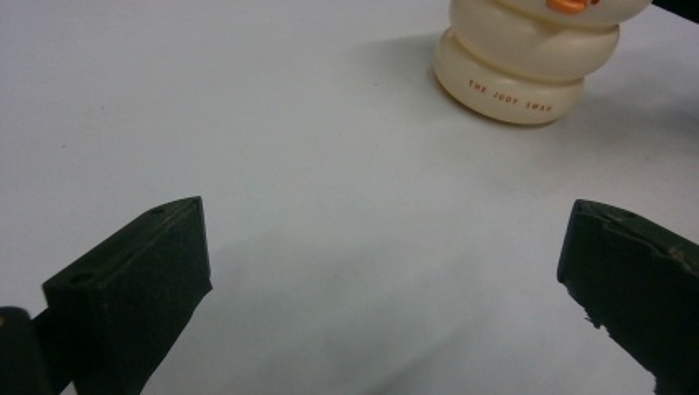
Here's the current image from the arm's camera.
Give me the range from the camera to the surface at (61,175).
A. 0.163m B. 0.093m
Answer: A
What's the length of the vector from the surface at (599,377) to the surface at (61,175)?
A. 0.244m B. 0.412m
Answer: A
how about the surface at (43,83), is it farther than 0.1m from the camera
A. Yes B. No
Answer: A
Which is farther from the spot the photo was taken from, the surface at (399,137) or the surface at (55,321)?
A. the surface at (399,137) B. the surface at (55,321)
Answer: A
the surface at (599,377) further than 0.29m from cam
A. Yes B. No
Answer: B
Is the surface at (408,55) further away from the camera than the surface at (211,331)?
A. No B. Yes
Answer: B
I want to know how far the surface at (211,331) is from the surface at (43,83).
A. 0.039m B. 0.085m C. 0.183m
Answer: C
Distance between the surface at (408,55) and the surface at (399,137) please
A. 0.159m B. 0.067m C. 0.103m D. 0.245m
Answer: C
